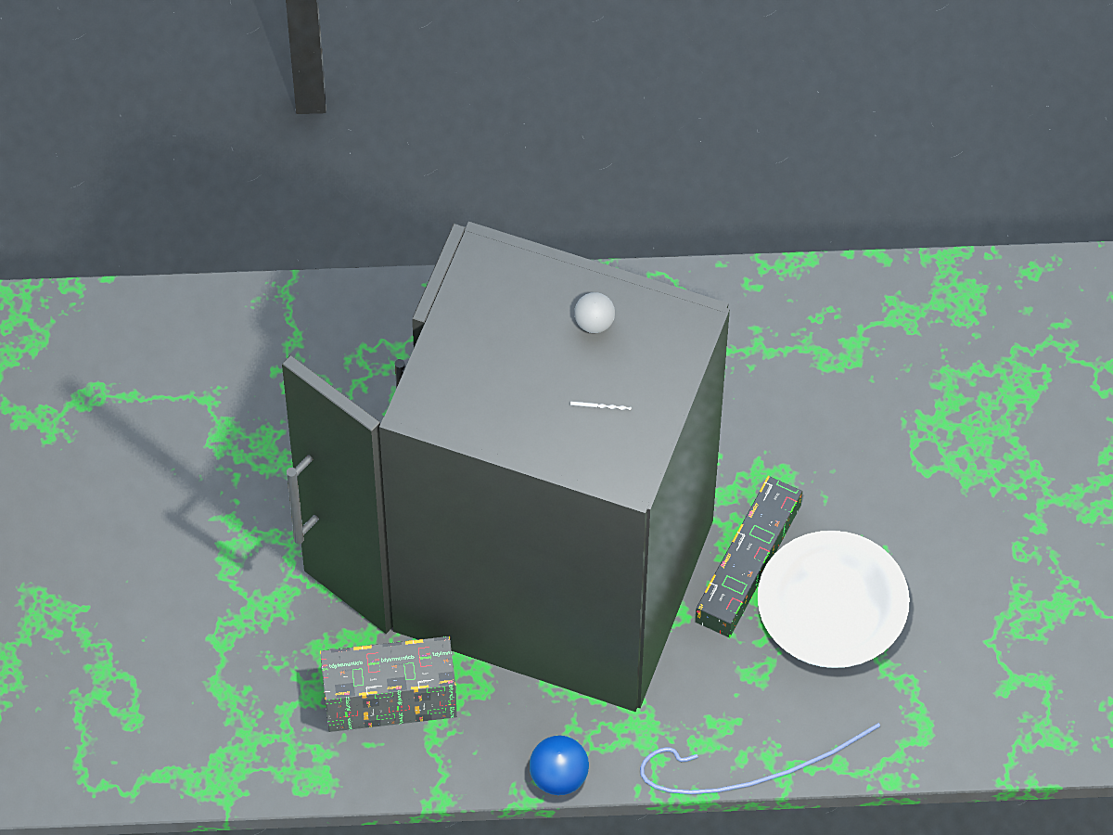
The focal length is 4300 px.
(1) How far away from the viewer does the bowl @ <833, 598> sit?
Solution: 4.9 metres.
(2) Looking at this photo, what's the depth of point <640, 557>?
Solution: 4.5 metres.
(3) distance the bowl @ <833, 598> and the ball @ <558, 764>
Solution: 0.4 metres.
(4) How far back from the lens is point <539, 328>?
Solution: 4.5 metres.
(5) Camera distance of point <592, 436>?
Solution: 4.5 metres.
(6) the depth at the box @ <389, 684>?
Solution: 4.8 metres.
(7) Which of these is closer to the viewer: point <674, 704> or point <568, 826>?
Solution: Point <674, 704>.
